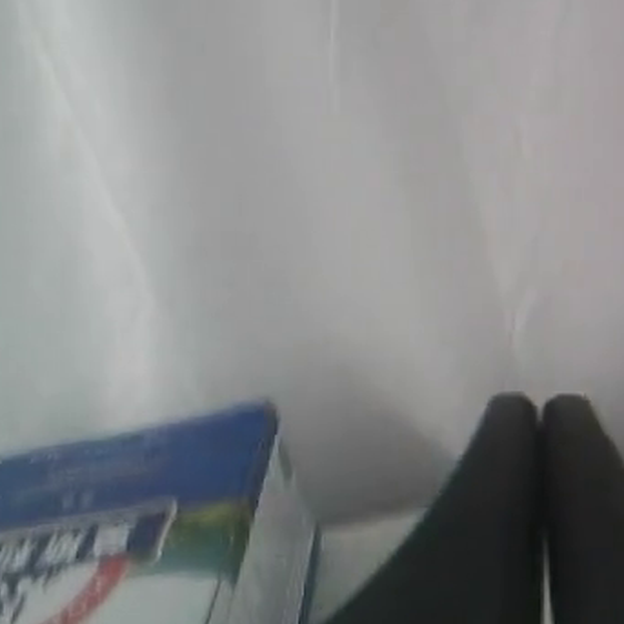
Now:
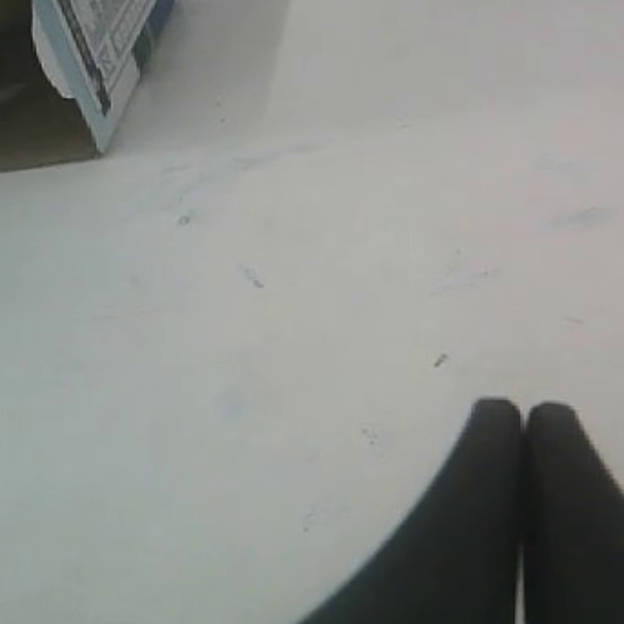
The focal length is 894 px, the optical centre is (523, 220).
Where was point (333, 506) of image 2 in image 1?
out of view
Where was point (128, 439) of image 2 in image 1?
out of view
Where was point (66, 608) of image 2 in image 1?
out of view
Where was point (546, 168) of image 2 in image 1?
out of view
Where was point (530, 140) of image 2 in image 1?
out of view
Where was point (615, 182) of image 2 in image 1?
out of view
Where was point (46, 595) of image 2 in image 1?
out of view
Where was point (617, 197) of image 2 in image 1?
out of view
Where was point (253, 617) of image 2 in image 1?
out of view
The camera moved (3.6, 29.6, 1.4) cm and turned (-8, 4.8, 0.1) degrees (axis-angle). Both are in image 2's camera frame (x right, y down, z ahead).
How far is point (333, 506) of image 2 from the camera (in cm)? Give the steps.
Match in image 1: out of view, so can't triangulate
Depth by eye: about 30.4 cm
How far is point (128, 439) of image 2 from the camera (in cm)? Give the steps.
Match in image 1: out of view, so can't triangulate
Depth by eye: about 33.9 cm
